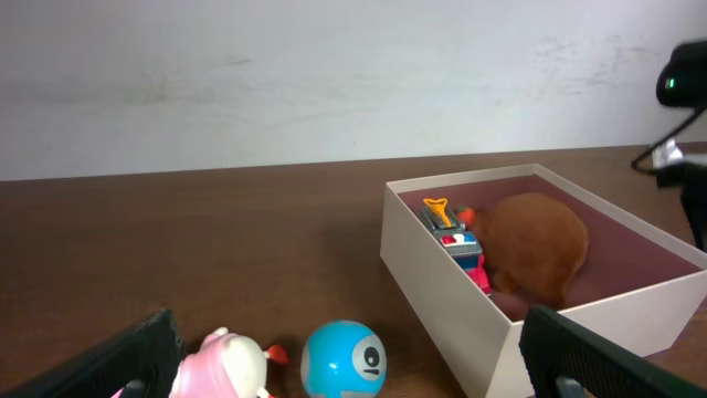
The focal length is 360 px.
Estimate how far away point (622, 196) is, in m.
0.552
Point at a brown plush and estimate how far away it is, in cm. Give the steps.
Position in the image: (528, 230)
Edges: (514, 289), (542, 195)
Size in the image = √((542 - 514)² + (289 - 195)²) = 98 px
Physical size ≈ 9.7 cm
Distance from the camera = focal length × physical size / size in the image = 360 × 9.7 / 98 = 35.6 cm
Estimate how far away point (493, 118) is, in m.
0.665
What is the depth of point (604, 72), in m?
0.666
